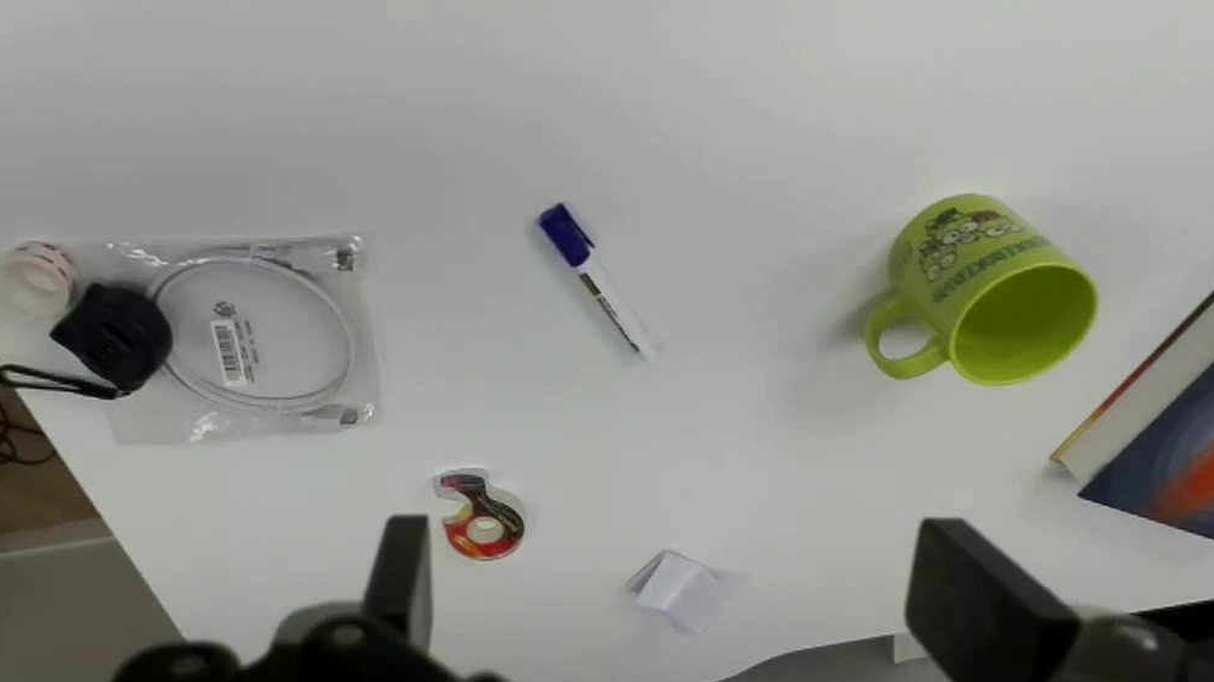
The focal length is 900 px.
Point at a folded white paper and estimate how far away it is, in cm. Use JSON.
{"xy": [681, 592], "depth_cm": 79.4}
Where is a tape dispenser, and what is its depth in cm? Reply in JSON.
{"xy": [482, 513], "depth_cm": 71.5}
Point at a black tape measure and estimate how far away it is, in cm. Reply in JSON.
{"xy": [115, 336], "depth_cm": 55.9}
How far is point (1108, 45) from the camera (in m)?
0.526
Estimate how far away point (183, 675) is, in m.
0.105
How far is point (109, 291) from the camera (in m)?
0.561
